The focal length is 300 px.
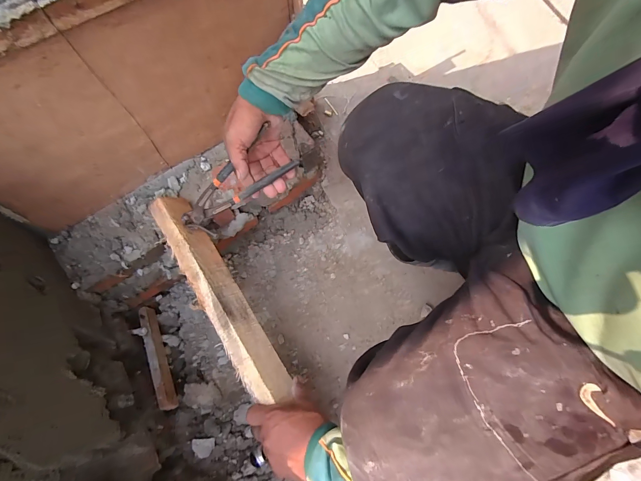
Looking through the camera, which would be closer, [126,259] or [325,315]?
[126,259]

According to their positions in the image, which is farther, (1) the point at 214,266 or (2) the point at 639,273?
(1) the point at 214,266

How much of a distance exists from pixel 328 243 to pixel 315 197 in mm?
126

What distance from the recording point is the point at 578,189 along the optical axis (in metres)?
0.16

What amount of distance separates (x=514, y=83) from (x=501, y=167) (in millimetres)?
680

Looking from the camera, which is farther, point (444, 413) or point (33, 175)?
point (33, 175)

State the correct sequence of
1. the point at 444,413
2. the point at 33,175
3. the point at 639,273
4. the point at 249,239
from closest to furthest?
1. the point at 639,273
2. the point at 444,413
3. the point at 33,175
4. the point at 249,239

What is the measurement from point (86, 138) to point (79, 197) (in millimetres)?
121

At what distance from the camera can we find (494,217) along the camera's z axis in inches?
12.90

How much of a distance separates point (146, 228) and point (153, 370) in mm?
281

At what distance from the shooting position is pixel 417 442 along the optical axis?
0.23 metres

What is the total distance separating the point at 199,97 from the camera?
0.50m

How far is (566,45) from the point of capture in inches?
9.38

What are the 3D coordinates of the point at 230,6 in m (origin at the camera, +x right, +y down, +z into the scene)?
(-0.126, -0.326, 0.424)

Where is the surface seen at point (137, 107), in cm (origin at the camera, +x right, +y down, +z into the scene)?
(-27.5, -20.0, 45.7)

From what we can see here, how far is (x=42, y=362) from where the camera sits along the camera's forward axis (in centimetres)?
37.5

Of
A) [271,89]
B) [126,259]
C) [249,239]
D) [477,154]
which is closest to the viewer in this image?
[477,154]

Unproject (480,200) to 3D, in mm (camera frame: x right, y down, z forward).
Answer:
(168, -42, 319)

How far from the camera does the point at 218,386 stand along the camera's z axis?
61.5 cm

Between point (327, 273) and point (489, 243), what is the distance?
0.40 m

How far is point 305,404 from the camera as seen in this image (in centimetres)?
43.9

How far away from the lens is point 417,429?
9.30 inches

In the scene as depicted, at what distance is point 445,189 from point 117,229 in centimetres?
55.6
